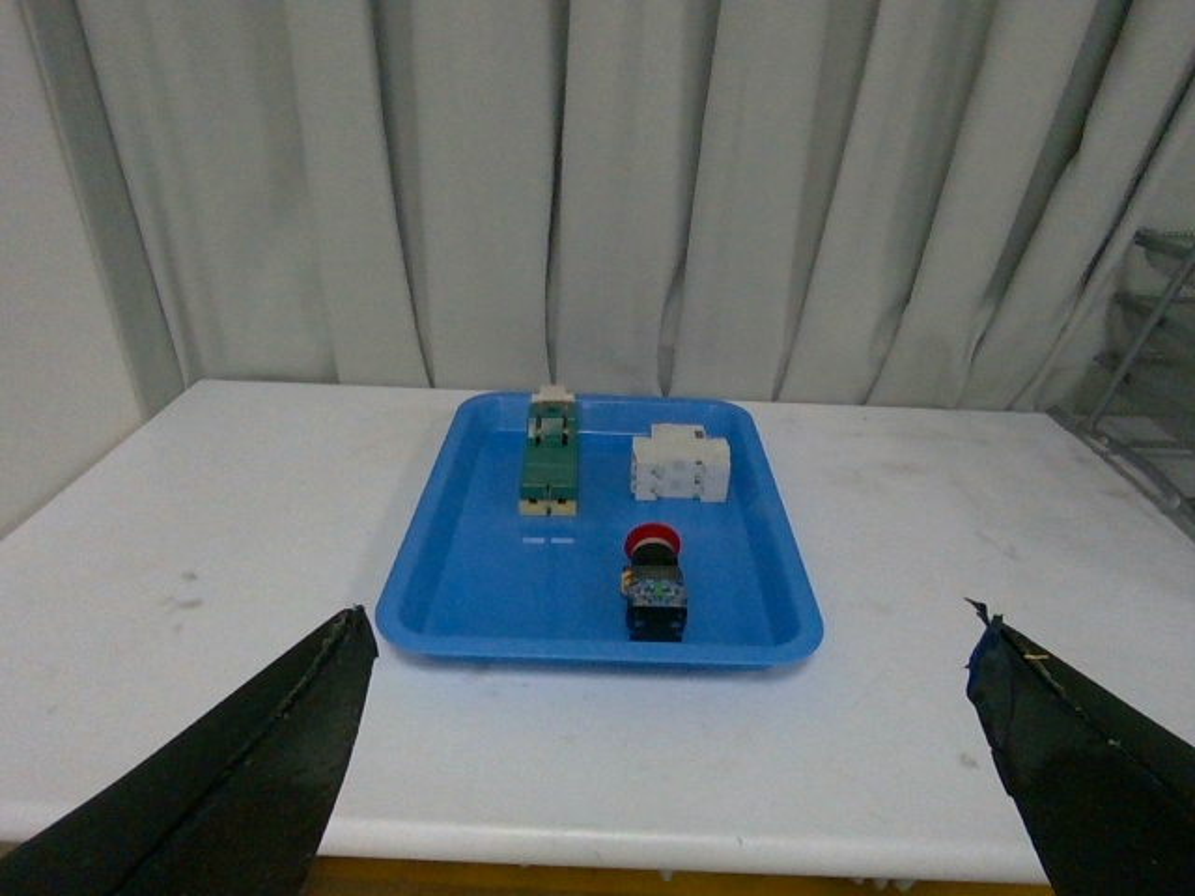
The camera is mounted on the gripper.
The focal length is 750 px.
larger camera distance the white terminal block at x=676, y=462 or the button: the white terminal block
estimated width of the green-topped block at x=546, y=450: 0.041 meters
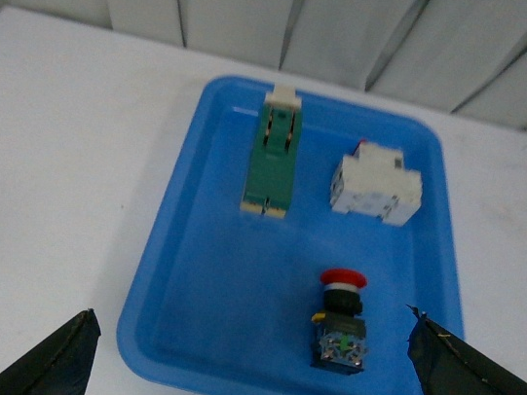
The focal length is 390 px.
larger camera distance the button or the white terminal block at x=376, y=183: the white terminal block
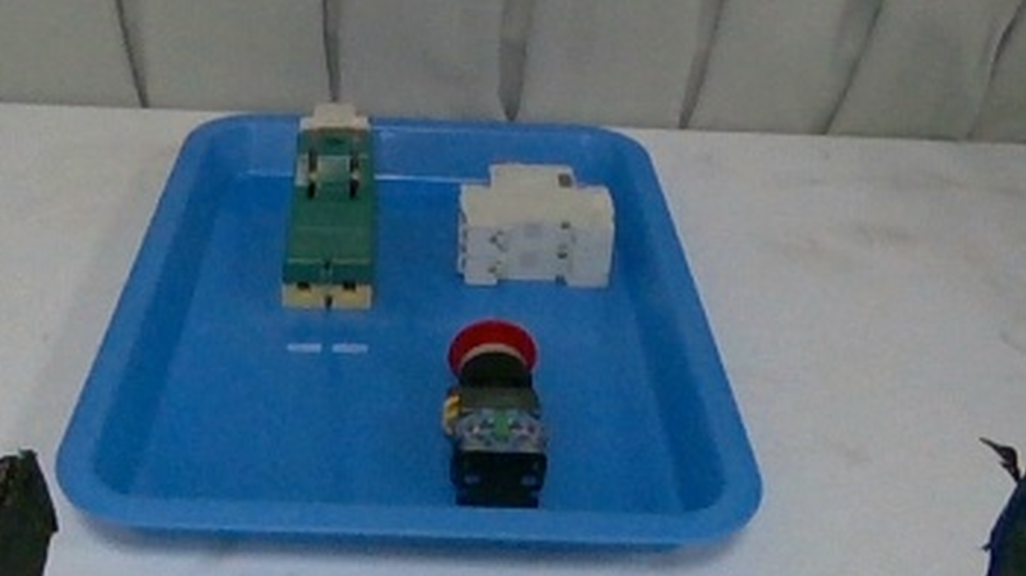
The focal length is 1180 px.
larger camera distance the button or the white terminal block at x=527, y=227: the white terminal block
